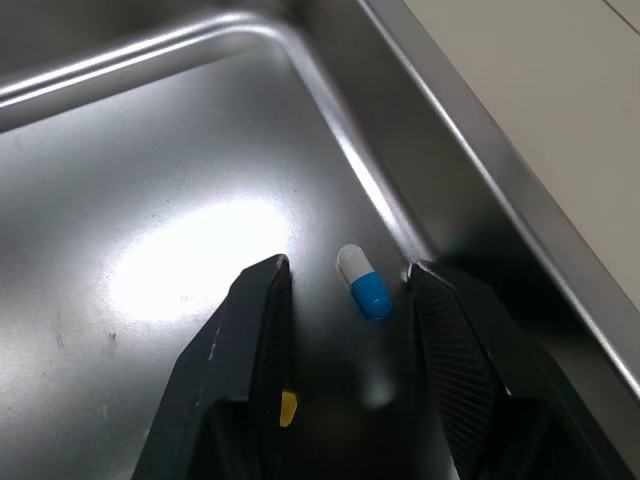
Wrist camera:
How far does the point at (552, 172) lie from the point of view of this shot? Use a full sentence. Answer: The z-distance from the camera to the point at (552, 172) is 0.118 meters.
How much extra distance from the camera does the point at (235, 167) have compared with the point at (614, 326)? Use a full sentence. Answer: Relative to the point at (614, 326), the point at (235, 167) is further back by 0.049 meters.
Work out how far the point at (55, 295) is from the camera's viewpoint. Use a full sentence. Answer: Seen from the camera, the point at (55, 295) lies at a depth of 0.101 meters.
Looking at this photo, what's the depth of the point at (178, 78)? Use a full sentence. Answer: The depth at the point at (178, 78) is 0.129 meters.
